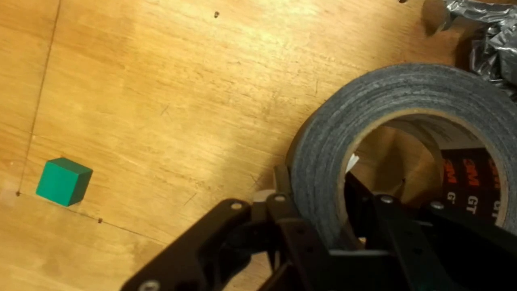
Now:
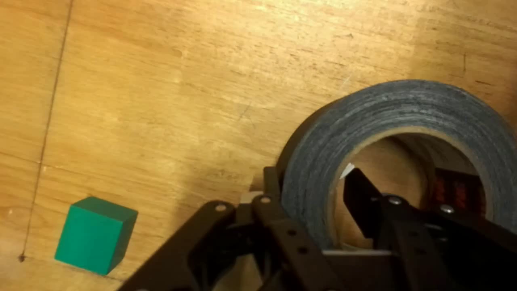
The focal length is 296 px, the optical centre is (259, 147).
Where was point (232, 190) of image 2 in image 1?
[155, 161]
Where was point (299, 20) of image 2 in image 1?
[204, 49]
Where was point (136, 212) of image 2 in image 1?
[91, 170]
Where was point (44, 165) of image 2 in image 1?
[34, 135]
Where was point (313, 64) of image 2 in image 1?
[212, 81]
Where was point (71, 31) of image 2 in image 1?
[53, 48]
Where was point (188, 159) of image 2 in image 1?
[127, 137]
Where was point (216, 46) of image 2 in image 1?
[148, 64]
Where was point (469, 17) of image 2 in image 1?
[321, 55]
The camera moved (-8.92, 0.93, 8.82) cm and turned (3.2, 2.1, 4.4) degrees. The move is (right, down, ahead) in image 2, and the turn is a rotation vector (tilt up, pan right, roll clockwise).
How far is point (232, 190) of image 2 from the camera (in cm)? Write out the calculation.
In image 1: (155, 161)
Lens distortion: small
Without the rotation = (155, 161) rotated by (-3.2, -2.1, -4.4) degrees = (144, 186)
Disparity in x = 144 - 232 = -88 px
Pixels from centre = 144 - 259 = -115 px
Depth = (focal length × move right - pixels from centre × move ahead) / disparity = (296 × (-8.92) - (-115) × 8.82) / (-88) = (-2640.32 - (-1014.3)) / (-88) = -1626.02 / (-88) = 18.5 cm
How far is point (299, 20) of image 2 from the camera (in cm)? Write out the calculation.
In image 1: (204, 49)
Lens distortion: small
Without the rotation = (204, 49) rotated by (-3.2, -2.1, -4.4) degrees = (187, 71)
Disparity in x = 187 - 299 = -112 px
Pixels from centre = 187 - 259 = -72 px
Depth = (focal length × move right - pixels from centre × move ahead) / disparity = (296 × (-8.92) - (-72) × 8.82) / (-112) = (-2640.32 - (-635.04)) / (-112) = -2005.28 / (-112) = 17.9 cm
